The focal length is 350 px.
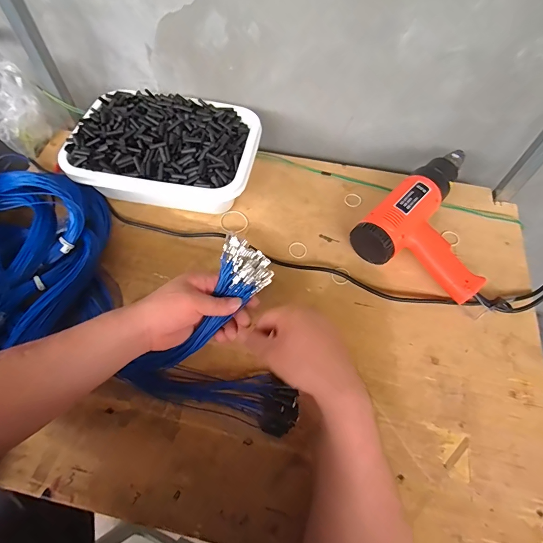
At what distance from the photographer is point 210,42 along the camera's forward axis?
592 mm

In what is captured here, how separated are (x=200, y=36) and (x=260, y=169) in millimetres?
236

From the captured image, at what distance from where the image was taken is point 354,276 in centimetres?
54.2

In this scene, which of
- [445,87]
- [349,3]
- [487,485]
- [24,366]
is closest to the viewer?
[24,366]

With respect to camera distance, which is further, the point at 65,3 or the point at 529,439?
the point at 65,3

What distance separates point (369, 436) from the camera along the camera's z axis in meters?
0.32

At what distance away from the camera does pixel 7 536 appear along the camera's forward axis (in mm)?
451

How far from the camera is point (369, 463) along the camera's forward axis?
318 millimetres

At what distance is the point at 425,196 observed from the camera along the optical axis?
539 mm

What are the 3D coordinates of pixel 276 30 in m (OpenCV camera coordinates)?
(0.007, -0.383, 0.556)

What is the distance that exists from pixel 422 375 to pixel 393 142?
17.25 inches

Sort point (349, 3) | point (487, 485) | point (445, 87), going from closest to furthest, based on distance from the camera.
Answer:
point (487, 485), point (349, 3), point (445, 87)

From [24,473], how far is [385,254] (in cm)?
53.7

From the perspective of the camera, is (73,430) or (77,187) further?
(77,187)

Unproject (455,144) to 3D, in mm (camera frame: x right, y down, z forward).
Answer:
(342, -235, 652)

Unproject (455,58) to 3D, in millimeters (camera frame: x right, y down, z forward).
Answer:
(286, -332, 547)

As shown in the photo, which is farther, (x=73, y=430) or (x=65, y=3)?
(x=65, y=3)

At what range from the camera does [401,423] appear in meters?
0.44

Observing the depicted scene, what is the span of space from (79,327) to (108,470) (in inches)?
6.78

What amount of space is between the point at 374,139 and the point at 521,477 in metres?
0.57

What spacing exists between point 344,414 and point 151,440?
242 mm

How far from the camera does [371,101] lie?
2.035ft

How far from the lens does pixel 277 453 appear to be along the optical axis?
0.42 metres
